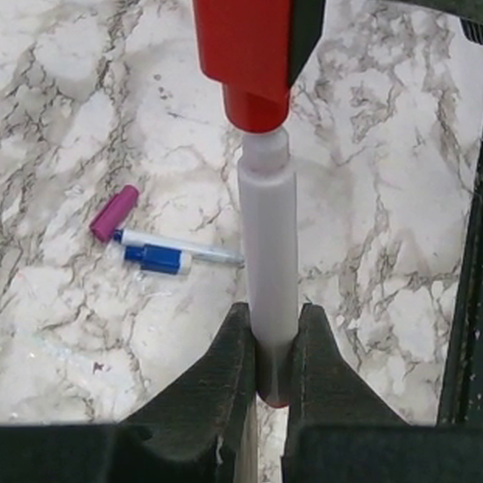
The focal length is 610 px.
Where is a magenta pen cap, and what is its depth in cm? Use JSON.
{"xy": [121, 204], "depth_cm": 37.8}
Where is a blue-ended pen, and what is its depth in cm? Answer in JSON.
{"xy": [156, 258], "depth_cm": 36.8}
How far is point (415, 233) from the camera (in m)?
0.478
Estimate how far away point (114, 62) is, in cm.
44.3
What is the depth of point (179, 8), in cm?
49.8
